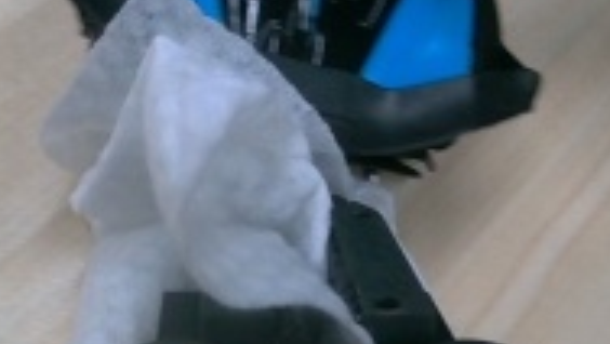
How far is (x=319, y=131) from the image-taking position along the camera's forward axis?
0.294 ft

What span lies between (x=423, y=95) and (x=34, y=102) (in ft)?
0.22

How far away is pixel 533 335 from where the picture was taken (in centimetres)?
12.6

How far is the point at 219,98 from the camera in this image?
7.9 cm

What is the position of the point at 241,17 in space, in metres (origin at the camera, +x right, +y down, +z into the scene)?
(-0.010, -0.024, 0.109)

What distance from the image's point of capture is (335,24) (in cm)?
11.1

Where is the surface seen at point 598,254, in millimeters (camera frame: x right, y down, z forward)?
(54, 16, 138)

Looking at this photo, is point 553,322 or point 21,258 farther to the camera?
point 553,322

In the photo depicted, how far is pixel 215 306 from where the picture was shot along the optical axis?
2.99 inches

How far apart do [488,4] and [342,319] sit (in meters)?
0.07

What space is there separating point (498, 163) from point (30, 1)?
96mm

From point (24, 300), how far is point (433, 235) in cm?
7.2

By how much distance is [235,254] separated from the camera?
0.255ft

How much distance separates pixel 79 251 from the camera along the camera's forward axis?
111 millimetres

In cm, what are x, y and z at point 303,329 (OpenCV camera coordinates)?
(0.0, 1.7, 7.7)

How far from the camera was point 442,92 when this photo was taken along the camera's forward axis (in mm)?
106

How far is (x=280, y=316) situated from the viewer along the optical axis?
0.08 meters

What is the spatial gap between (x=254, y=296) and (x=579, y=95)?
0.352ft

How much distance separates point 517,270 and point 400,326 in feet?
0.22
